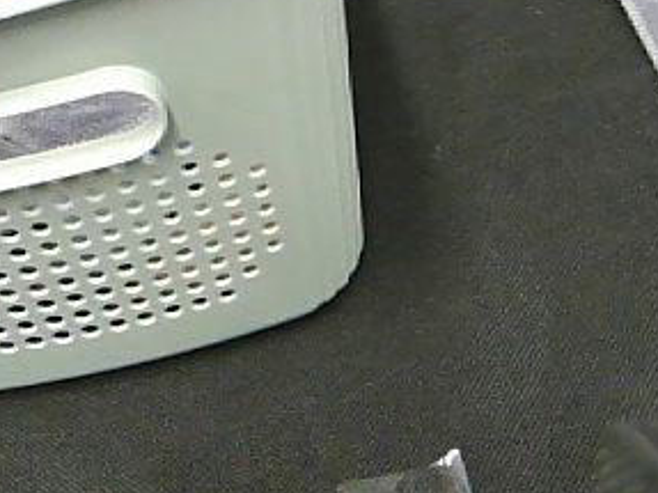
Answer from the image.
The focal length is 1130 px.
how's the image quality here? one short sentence it's a bit soft and grainy, like a low-res camera shot.
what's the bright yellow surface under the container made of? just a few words it's dark, not yellow; looks like fabric
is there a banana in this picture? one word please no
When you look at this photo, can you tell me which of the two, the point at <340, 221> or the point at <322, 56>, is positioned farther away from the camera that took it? The point at <340, 221>
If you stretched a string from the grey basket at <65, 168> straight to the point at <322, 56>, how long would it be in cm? 8 cm
